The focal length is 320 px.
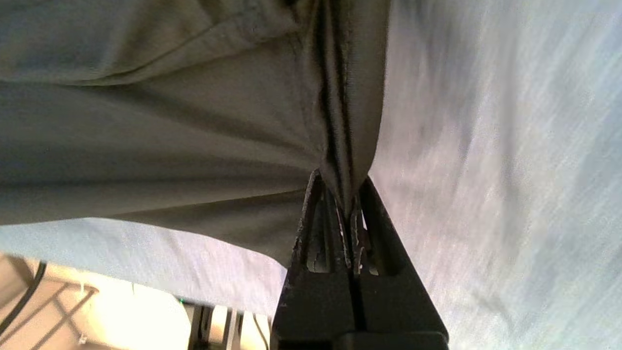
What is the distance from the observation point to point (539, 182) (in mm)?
133

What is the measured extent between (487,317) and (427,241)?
0.07 meters

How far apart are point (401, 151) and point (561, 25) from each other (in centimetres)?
6.9

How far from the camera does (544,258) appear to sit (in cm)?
15.1

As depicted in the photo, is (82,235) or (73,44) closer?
(73,44)

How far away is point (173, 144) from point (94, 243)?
13.7 cm

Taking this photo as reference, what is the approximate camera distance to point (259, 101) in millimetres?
134

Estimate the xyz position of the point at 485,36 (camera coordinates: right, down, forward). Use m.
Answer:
(0.061, -0.049, 0.110)

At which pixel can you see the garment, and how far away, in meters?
[192,129], 0.142 meters

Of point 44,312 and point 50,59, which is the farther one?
point 44,312

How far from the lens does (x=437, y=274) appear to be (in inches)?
6.68

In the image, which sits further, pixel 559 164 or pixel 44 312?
pixel 44 312

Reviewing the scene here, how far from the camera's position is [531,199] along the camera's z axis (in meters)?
0.14

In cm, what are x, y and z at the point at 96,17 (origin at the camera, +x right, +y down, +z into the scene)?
(-9.0, -6.6, 13.1)

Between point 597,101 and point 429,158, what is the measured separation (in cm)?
6.2

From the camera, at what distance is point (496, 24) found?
0.11 metres

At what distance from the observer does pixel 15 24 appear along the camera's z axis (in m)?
0.14

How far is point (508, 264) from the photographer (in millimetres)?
157
